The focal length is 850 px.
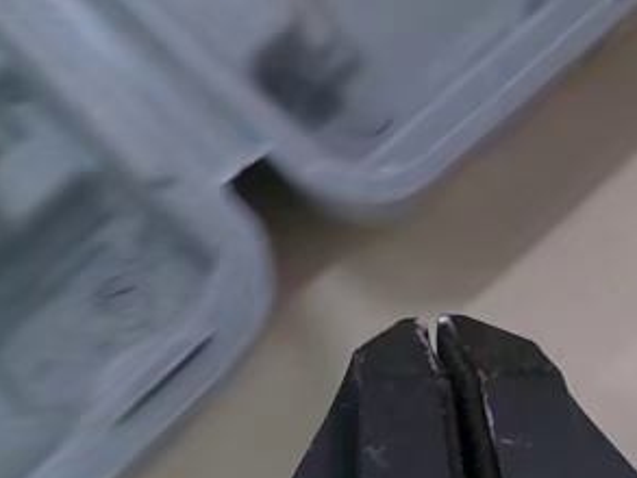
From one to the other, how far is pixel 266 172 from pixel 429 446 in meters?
0.072

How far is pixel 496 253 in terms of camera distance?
0.417ft

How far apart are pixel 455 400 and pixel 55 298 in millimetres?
72

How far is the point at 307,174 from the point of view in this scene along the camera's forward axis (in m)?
0.114

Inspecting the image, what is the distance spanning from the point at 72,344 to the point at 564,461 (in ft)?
0.259

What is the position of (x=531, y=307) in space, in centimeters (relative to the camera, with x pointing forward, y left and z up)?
(12.4, -3.1, -1.0)

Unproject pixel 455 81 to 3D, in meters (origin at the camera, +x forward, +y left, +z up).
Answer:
(0.124, -0.020, 0.023)

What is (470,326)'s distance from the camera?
9.1 centimetres

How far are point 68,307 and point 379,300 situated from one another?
45mm

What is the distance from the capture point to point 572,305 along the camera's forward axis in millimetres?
125

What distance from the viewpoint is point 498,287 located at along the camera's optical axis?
125 millimetres

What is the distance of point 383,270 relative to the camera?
0.127m

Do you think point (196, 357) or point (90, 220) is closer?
point (196, 357)

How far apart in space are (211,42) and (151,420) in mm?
56

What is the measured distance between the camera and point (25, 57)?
5.01 inches

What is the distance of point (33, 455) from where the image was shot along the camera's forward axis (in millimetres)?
114

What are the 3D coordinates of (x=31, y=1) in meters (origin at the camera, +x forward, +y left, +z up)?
(0.132, 0.043, 0.036)

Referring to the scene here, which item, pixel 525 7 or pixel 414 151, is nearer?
pixel 414 151

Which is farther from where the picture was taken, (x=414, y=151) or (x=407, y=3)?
(x=407, y=3)

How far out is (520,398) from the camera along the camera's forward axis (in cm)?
7.2

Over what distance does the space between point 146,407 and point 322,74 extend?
2.19 inches
